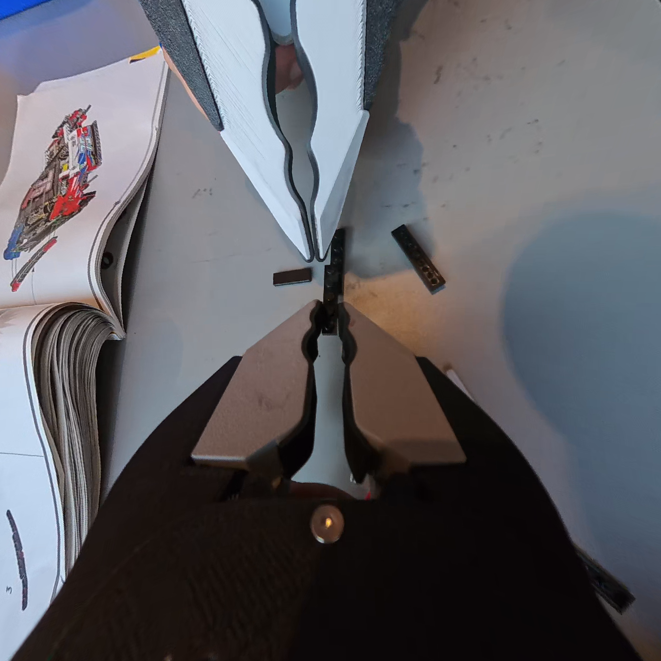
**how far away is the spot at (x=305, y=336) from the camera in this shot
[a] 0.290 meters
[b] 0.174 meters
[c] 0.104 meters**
[c] 0.104 meters

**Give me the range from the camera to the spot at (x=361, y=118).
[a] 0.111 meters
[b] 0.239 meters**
[a] 0.111 meters

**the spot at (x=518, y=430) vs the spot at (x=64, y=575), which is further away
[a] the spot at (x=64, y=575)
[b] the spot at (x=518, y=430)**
[a] the spot at (x=64, y=575)

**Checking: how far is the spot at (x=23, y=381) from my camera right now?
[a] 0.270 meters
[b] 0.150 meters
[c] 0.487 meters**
[b] 0.150 meters

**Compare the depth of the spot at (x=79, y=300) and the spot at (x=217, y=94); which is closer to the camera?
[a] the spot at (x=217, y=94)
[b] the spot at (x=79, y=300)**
[a] the spot at (x=217, y=94)

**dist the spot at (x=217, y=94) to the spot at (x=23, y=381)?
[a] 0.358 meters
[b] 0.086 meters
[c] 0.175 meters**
[c] 0.175 meters

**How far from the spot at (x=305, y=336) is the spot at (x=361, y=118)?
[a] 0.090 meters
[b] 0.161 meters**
[a] 0.090 meters

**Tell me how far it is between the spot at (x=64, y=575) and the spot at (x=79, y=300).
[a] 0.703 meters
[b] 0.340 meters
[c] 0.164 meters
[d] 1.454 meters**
[c] 0.164 meters

